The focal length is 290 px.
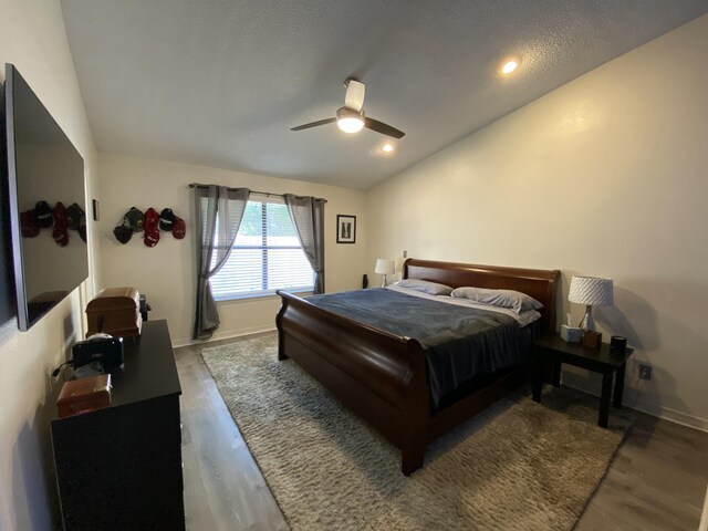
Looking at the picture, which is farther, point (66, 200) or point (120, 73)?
point (120, 73)

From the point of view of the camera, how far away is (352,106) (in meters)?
2.35

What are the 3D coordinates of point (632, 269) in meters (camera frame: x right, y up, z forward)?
(2.46, -0.03, 2.57)

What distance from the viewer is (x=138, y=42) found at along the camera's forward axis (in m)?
1.96

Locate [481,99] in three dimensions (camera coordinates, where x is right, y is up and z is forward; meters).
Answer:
(1.33, 1.73, 3.02)

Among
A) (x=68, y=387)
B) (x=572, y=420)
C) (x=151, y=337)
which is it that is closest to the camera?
(x=68, y=387)

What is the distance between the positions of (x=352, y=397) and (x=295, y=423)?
50cm

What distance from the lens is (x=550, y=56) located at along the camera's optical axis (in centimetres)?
253

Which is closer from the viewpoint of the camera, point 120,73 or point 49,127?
point 49,127

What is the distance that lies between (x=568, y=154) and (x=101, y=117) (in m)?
4.52

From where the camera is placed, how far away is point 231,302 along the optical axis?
422 cm

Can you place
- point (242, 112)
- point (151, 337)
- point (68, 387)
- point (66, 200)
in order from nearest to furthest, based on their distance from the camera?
point (68, 387)
point (66, 200)
point (151, 337)
point (242, 112)

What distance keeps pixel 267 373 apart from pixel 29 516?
6.86 feet

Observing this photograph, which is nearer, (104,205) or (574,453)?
(574,453)

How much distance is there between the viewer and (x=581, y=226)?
2.87 metres

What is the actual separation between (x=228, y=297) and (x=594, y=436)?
13.9ft

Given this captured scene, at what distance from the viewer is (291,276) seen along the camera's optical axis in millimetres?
4824

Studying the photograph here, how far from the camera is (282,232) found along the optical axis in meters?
4.62

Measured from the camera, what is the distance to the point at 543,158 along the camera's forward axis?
3.12m

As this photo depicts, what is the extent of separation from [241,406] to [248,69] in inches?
108

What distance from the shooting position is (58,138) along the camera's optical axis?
1279 mm

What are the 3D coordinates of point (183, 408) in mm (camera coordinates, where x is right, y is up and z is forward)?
(-1447, -1213, 2457)

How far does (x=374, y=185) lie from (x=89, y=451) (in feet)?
16.2
